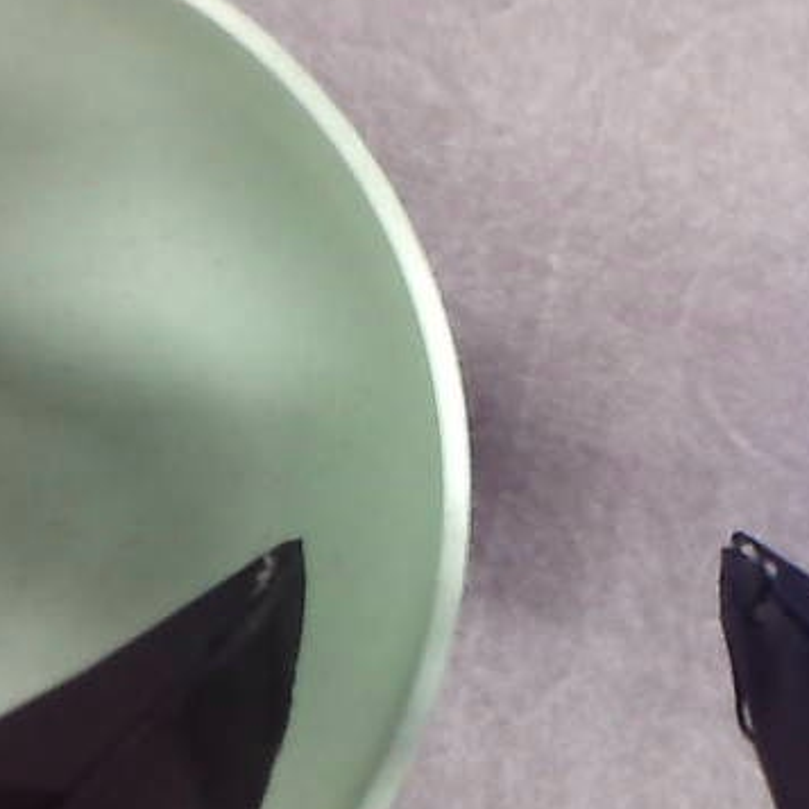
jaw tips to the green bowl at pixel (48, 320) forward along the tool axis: 0.080 meters
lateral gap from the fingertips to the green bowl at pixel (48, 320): left 0.092 meters
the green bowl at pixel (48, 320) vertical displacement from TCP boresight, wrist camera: up 0.008 meters
